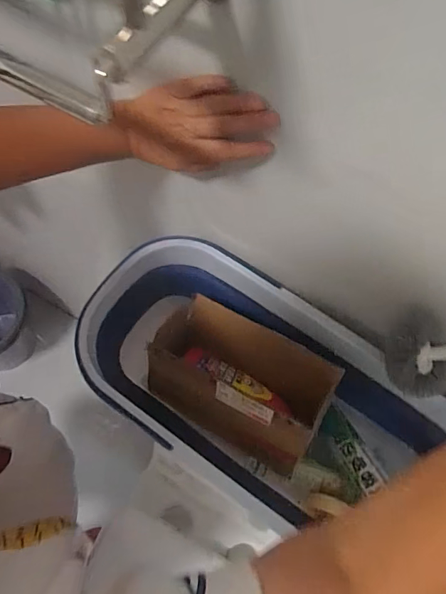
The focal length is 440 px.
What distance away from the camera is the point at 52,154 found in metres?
0.410

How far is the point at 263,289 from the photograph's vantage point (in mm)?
610

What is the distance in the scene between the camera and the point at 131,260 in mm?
583

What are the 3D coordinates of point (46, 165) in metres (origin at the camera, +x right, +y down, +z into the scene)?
(-0.170, -0.127, 0.415)

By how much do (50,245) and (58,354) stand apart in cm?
31.7

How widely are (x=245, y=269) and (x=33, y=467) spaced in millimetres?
362

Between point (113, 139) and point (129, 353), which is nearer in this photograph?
point (113, 139)

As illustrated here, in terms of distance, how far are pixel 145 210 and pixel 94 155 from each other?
675mm

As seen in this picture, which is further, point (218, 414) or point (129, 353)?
point (129, 353)

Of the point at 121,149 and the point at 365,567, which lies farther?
the point at 121,149

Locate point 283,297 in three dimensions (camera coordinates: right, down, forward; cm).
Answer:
(8.1, 0.0, 59.9)

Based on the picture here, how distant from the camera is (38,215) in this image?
1086 mm

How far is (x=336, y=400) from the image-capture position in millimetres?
645

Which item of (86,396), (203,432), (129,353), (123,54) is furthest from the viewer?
(86,396)

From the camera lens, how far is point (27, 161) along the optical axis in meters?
0.405

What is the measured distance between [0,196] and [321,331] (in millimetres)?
850

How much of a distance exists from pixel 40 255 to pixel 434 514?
108.4 cm

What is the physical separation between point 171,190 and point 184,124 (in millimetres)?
664

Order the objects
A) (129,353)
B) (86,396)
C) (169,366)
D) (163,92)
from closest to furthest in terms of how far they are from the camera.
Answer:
1. (163,92)
2. (169,366)
3. (129,353)
4. (86,396)

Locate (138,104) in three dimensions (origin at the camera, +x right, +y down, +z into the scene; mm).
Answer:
(-82, -186, 419)

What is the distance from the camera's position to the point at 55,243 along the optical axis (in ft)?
3.720

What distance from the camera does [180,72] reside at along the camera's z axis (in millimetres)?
400

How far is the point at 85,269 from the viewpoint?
1187 millimetres
